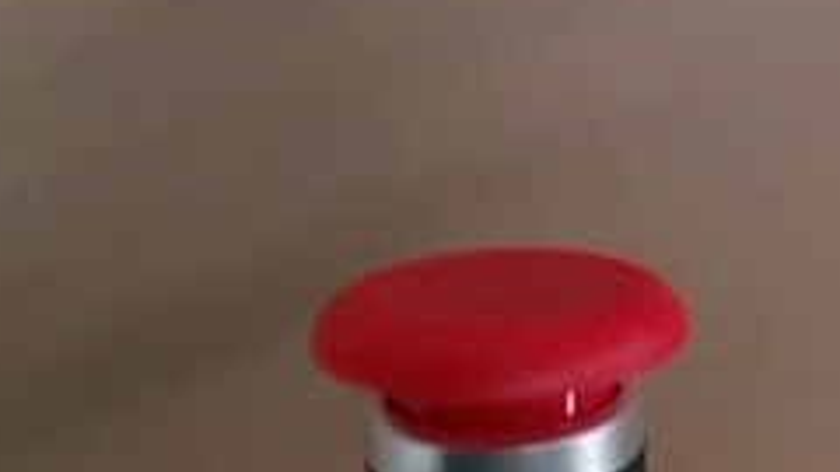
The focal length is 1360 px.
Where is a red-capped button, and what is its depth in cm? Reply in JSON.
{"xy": [495, 347], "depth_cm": 13.6}
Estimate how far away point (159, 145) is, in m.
0.459
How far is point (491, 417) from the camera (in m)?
0.139
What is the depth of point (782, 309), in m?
0.506
